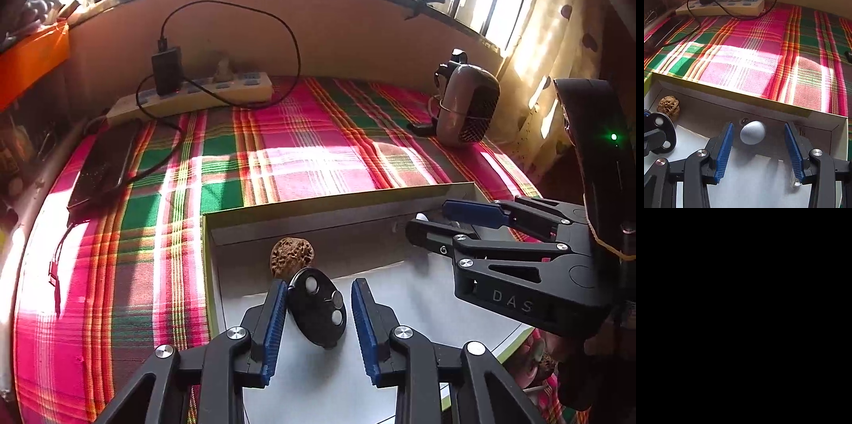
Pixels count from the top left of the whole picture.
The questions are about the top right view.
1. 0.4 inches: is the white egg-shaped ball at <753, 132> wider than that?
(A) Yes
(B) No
A
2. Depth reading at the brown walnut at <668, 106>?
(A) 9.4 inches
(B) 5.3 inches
B
